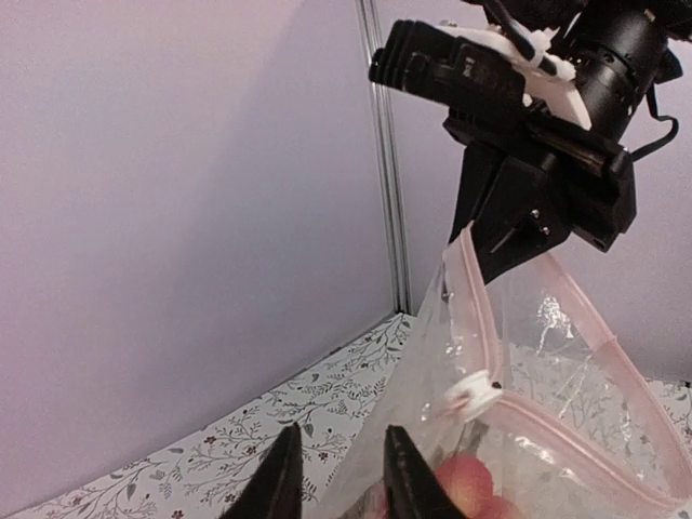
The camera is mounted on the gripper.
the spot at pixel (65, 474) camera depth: 37.0 centimeters
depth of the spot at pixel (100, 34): 35.6 centimeters
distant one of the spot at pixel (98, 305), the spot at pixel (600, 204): the spot at pixel (98, 305)
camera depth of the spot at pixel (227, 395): 56.9 centimeters
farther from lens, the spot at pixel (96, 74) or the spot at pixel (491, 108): the spot at pixel (96, 74)
